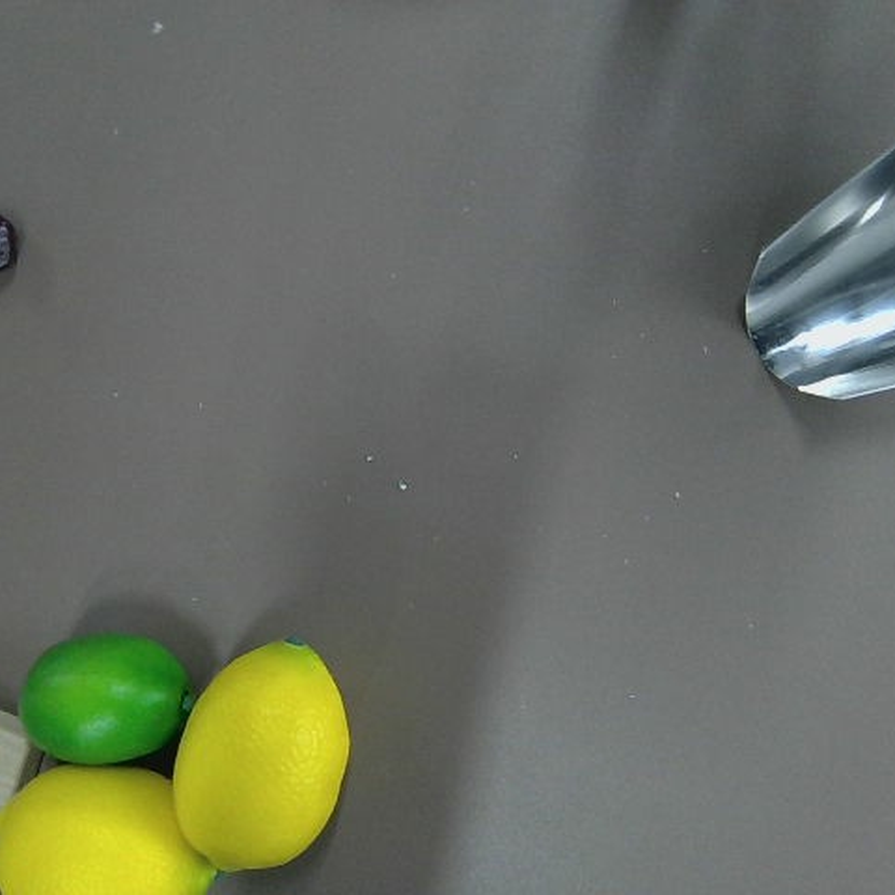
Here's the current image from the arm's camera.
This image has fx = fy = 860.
Width of the lime located at (107, 698) greater than 4 centimetres? Write 1 for yes and 0 for no.
Answer: 1
